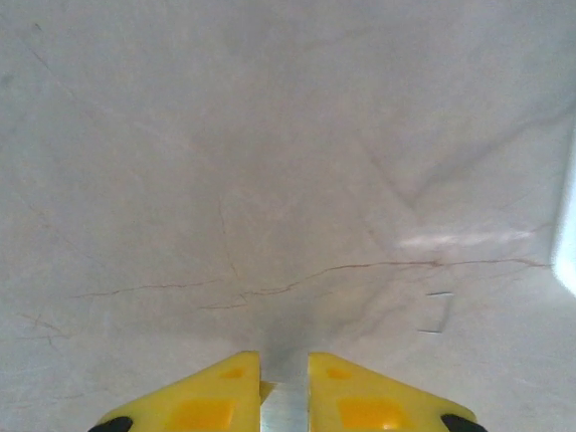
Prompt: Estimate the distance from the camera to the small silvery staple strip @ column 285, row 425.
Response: 10.0 centimeters

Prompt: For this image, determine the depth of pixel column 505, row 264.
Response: 9.3 centimeters

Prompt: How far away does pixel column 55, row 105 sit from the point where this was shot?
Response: 8.0 centimeters

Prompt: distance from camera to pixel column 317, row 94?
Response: 7.8 centimeters

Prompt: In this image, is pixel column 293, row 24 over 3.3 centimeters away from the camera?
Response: yes

